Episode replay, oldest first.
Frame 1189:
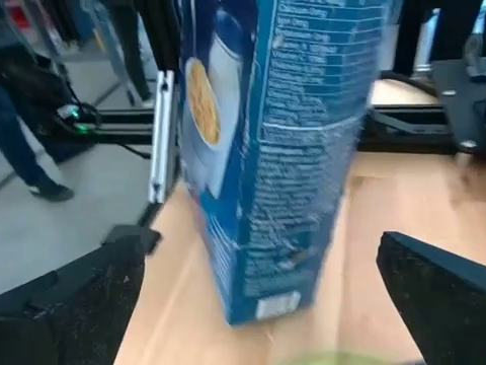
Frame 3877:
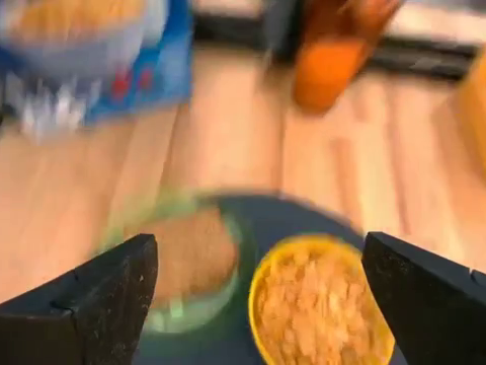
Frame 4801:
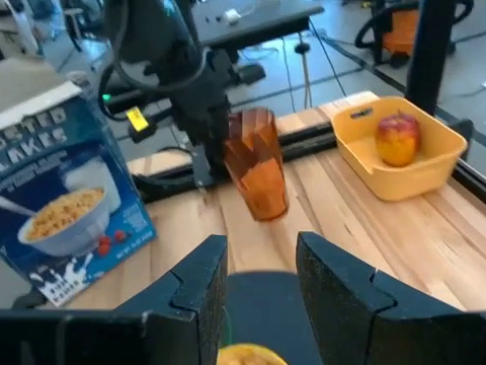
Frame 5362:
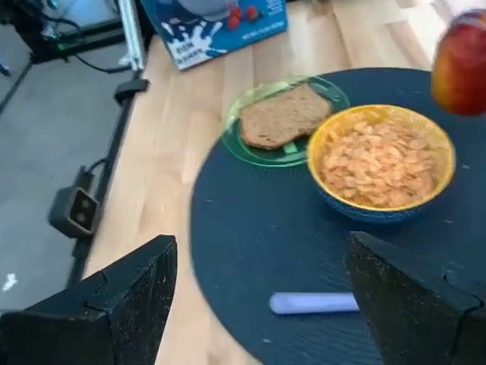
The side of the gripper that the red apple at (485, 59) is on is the right.
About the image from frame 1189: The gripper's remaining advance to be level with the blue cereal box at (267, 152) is 1.8in.
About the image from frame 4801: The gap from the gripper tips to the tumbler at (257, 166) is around 13.9in.
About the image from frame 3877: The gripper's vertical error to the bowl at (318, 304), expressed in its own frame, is 5.5in down.
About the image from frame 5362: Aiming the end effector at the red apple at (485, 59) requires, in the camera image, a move up.
